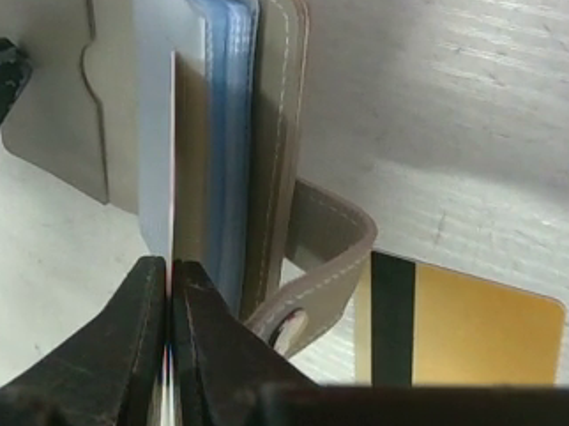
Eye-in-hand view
The camera sees point 493,2 at a depth of 147 millimetres.
The camera sees point 384,227 at a depth of 189 millimetres.
The camera sees point 368,59 at a depth of 167 millimetres.
